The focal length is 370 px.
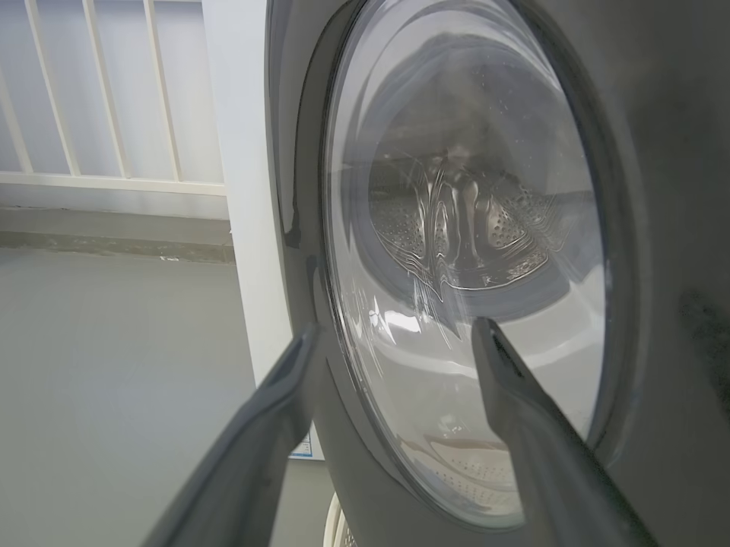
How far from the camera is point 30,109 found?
1142 millimetres

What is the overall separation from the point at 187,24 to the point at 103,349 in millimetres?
821

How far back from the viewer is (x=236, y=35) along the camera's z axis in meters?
0.338

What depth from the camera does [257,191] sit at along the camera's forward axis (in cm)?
40.0

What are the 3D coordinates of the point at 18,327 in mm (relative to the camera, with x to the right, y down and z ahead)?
(-774, 121, 906)

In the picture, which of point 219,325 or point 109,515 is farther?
point 219,325

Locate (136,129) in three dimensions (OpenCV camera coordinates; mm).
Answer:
(-660, -418, 1148)

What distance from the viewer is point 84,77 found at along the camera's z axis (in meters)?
1.087

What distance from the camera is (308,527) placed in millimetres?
515

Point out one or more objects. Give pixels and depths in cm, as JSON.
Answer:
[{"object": "white railing", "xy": [71, 179], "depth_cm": 122.9}]

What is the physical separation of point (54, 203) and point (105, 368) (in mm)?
866

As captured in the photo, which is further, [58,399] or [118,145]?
[118,145]

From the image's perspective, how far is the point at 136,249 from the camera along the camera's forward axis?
48.18 inches

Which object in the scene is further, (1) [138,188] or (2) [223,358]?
(1) [138,188]

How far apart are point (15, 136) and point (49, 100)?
17.4cm

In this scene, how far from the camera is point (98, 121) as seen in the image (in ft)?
3.752

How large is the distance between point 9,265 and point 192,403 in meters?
0.886

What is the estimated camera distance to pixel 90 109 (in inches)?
44.43
